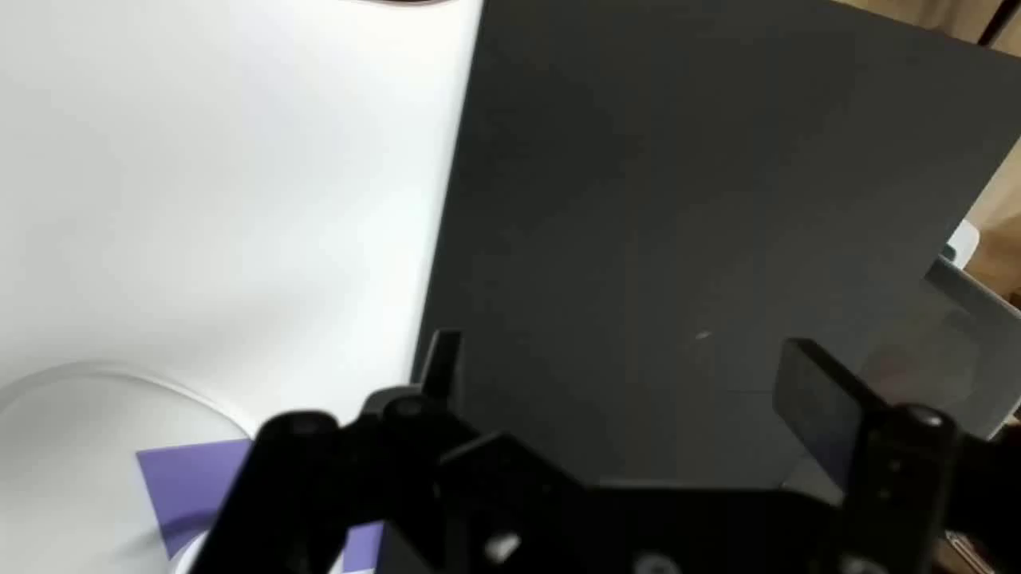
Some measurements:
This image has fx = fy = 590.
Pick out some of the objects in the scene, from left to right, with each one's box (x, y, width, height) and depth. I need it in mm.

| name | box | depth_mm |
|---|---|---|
| white plastic object | [0, 360, 258, 78] | 495 |
| purple paper | [137, 439, 245, 133] | 606 |

